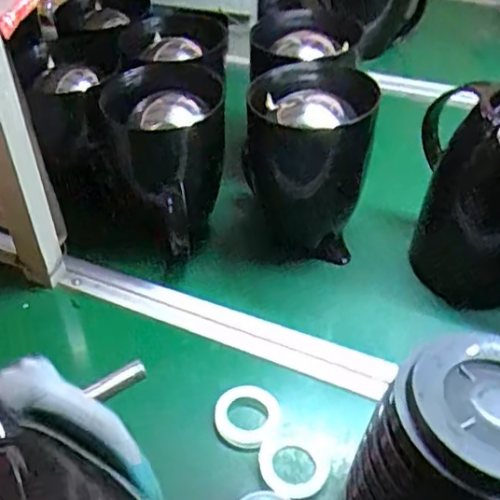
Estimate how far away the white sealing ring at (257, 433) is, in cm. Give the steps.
Opposite edges: (213, 416), (280, 416)
Physical size: about 6.1 cm
Size in pixels = 280 - 213 = 67 px
Focal length: about 620 px
Distance from the camera = focal length * physical size / size in pixels = 620 * 6.1 / 67 = 56.4 cm
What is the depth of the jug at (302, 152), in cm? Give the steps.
Opposite edges: (311, 64), (311, 258)
Physical size: about 21.7 cm
Size in pixels = 258 - 64 = 194 px
Distance from the camera = focal length * physical size / size in pixels = 620 * 21.7 / 194 = 69.4 cm
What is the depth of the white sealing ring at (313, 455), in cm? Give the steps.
Opposite edges: (258, 467), (330, 467)
Physical size: about 6.1 cm
Size in pixels = 330 - 258 = 72 px
Distance from the camera = focal length * physical size / size in pixels = 620 * 6.1 / 72 = 52.5 cm
